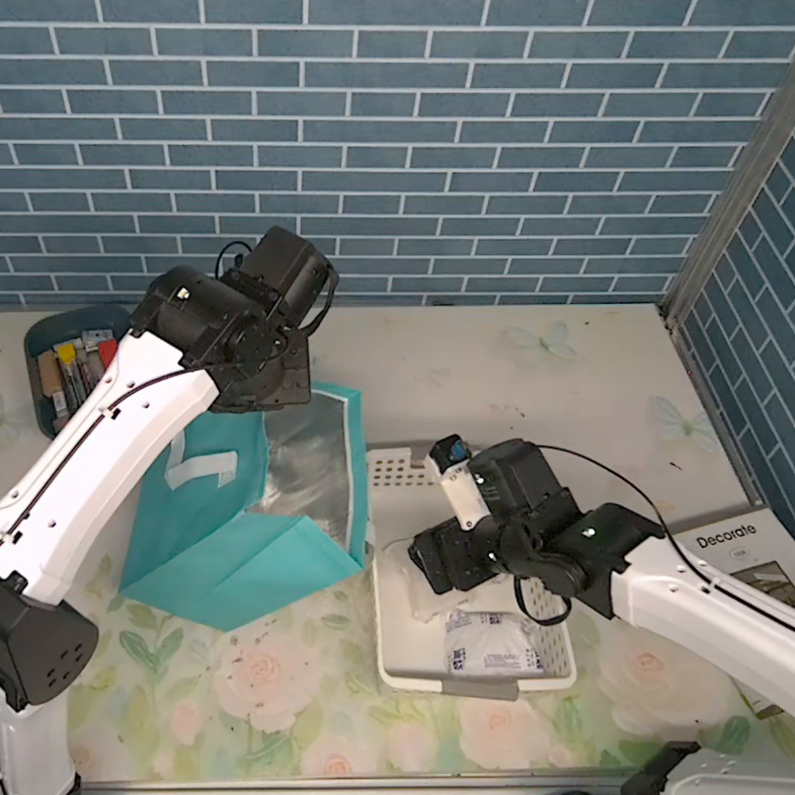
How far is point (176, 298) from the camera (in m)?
0.514
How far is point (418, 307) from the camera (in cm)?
128.1
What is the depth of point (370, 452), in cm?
95.5
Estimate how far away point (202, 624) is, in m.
0.875
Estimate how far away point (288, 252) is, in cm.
56.9
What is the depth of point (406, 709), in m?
0.837
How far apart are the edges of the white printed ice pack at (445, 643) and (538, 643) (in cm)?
10.5
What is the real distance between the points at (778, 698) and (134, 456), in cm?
45.1
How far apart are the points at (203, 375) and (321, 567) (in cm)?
34.2
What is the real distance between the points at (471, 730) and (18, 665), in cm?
56.7
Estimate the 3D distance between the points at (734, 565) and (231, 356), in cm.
74.6
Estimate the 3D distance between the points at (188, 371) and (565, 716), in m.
0.639
